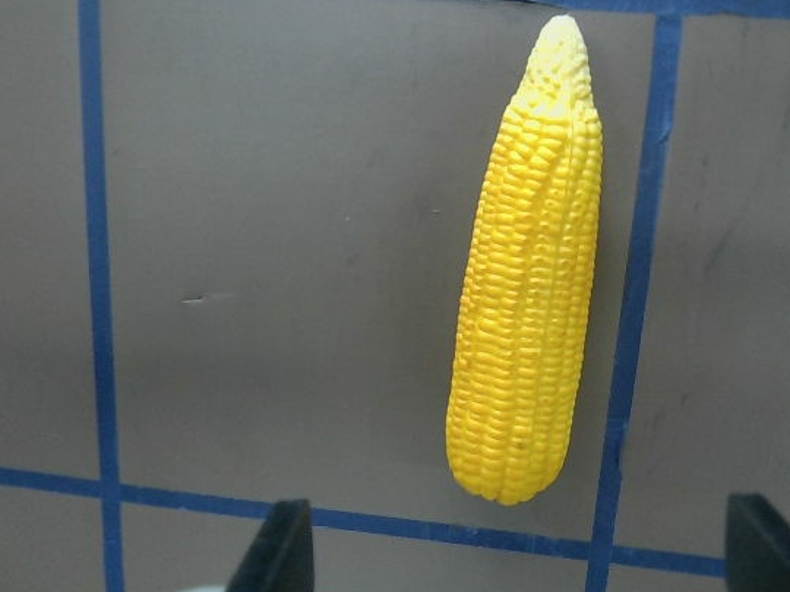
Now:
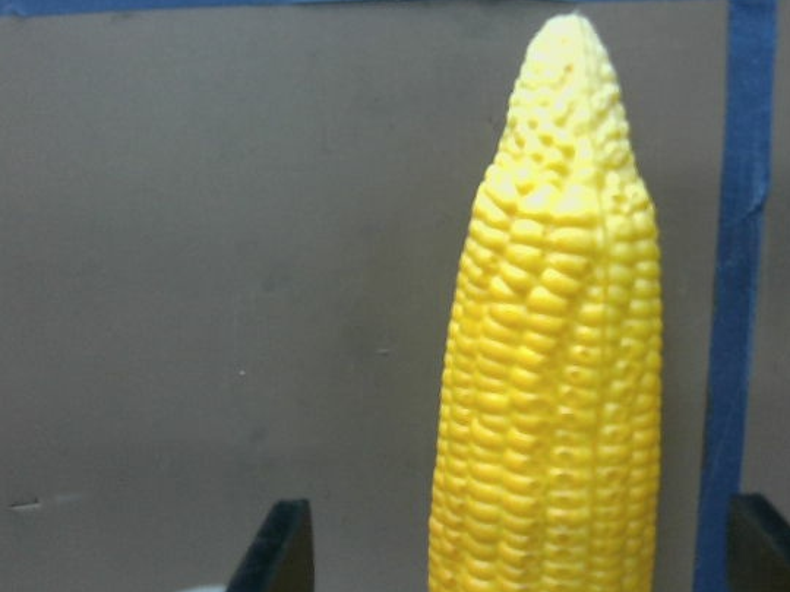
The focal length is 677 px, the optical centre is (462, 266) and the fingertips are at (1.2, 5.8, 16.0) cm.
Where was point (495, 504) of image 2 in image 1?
[501, 275]
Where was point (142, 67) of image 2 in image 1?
[311, 25]
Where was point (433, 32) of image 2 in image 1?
[487, 19]
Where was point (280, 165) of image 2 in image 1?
[387, 91]
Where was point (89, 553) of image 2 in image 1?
[230, 334]
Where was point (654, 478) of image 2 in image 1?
[589, 278]
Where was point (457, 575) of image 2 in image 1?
[475, 321]
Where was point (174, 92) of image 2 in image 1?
[328, 41]
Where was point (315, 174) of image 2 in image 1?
[407, 98]
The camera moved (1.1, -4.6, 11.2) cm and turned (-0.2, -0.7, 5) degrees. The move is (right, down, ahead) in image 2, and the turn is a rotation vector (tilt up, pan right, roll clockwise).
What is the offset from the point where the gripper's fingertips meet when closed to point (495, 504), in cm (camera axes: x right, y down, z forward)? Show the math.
Match in image 1: (501, 275)
Lens distortion: small
With the camera's turn undone = (501, 275) rotated by (0.2, 0.7, -5) degrees = (510, 269)
Parallax in y = 269 − 504 = -235 px
Pixels from centre = 269 − 266 = 3 px
Depth = (focal length × move down − pixels from centre × move ahead) / parallax = (677 × (-4.6) − 3 × 11.2) / (-235) = (-3114.2 − 33.6) / (-235) = -3147.8 / (-235) = 13.4 cm
Right of the camera = (x − centre x) × depth / focal length = (495 − 462) × 13.4 / 677 = 0.7 cm
Down from the camera = (y − centre y) × depth / focal length = (504 − 266) × 13.4 / 677 = 4.7 cm
From the fingertips = (right, down, depth) − fingertips = (0.7, 4.7, 13.4) − (1.2, 5.8, 16.0) = (-0.5, -1.1, -2.6) cm
Would closing now pinch that exact spot? maybe
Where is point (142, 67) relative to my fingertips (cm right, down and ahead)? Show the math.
Match in image 1: (311, 25)
Lens distortion: small
With the camera's turn undone = (311, 25) rotated by (0.2, 0.7, -5) degrees = (299, 37)
Parallax in x = 299 − 142 = 157 px
Pixels from centre = 299 − 462 = -163 px
Depth = (focal length × move right − pixels from centre × move ahead) / parallax = (677 × 1.1 − (-163) × 11.2) / 157 = (744.7 − (-1825.6)) / 157 = 2570.3 / 157 = 16.4 cm
Right of the camera = (x − centre x) × depth / focal length = (142 − 462) × 16.4 / 677 = -7.8 cm
Down from the camera = (y − centre y) × depth / focal length = (67 − 266) × 16.4 / 677 = -4.8 cm
From the fingertips = (right, down, depth) − fingertips = (-7.8, -4.8, 16.4) − (1.2, 5.8, 16.0) = (-9.0, -10.6, 0.4) cm
Would closing now pinch that exact spot? no
